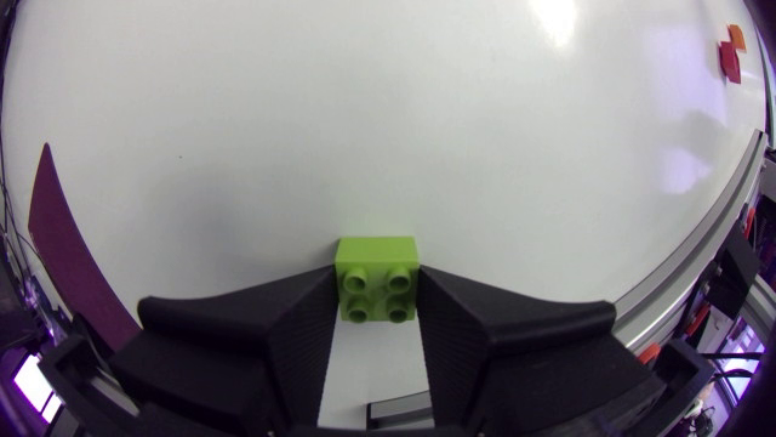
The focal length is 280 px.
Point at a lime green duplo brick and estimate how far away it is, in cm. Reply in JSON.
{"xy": [377, 279], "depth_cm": 9.9}
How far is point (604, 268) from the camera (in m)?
0.123
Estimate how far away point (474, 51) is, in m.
0.090
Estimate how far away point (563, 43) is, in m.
0.085
